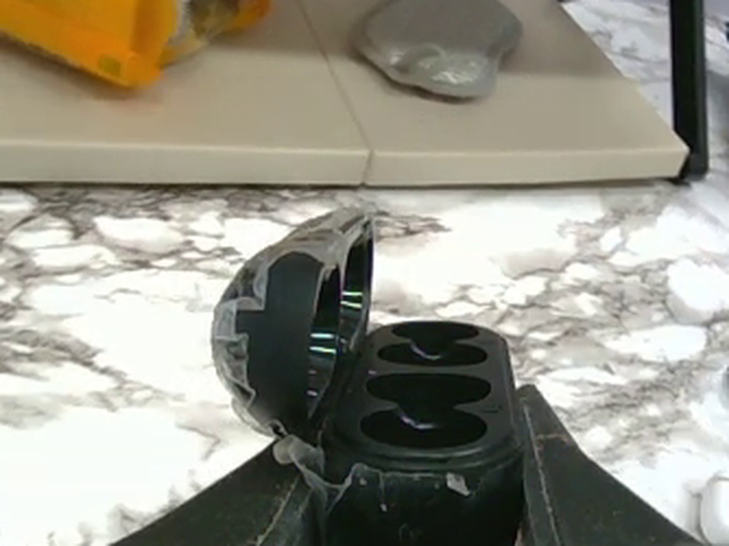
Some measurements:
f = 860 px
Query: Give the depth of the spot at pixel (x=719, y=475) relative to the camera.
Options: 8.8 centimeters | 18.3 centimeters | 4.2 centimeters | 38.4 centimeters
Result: 38.4 centimeters
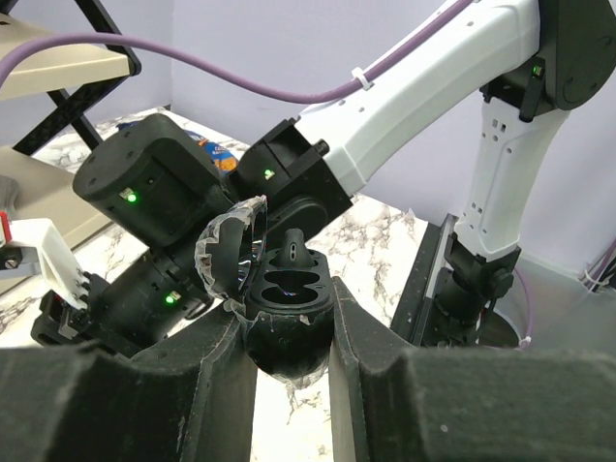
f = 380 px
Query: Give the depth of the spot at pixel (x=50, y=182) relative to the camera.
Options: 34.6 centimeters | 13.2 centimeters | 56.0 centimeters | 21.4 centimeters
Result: 56.0 centimeters
